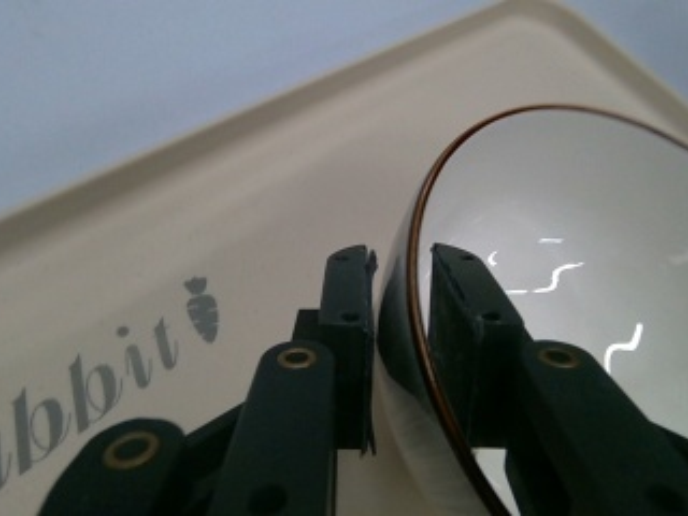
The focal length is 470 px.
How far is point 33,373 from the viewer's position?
0.12 m

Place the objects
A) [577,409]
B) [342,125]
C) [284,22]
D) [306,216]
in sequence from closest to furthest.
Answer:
[577,409]
[306,216]
[342,125]
[284,22]

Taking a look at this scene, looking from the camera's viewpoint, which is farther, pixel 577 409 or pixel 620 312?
pixel 620 312

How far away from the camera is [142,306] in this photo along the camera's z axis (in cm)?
13.1

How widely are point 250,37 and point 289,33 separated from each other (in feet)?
0.06

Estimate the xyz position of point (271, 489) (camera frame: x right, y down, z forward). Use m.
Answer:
(-0.007, 0.024, 0.048)

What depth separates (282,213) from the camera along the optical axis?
157 mm

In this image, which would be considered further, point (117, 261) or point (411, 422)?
point (117, 261)

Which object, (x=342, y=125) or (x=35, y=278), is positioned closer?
(x=35, y=278)

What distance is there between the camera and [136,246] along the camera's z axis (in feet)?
0.45

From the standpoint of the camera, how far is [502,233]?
14.9 cm

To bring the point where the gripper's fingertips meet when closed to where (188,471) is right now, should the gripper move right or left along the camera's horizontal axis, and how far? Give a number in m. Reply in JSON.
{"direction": "left", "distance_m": 0.031}

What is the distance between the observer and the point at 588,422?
0.177ft

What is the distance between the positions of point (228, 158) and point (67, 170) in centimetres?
4.9

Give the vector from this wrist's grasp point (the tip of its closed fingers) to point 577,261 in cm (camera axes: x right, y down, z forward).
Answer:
(6.3, -0.7, 3.4)

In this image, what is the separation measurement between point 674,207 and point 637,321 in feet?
0.12

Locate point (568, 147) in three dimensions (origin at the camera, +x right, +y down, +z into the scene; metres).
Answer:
(0.058, -0.029, 0.119)

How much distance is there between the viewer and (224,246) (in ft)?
0.48

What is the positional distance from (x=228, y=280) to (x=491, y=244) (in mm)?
83

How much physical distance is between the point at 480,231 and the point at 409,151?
55 millimetres

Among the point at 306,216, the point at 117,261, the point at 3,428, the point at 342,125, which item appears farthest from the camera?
the point at 342,125

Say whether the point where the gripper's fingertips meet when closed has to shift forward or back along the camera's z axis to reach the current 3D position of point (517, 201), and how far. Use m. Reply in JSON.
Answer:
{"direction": "forward", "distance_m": 0.028}

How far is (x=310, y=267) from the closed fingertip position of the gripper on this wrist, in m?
0.04

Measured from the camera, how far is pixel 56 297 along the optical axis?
0.413ft

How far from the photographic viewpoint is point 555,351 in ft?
0.22

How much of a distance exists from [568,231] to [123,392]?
5.28 inches

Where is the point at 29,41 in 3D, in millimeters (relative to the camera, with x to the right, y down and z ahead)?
(-111, -76, 166)
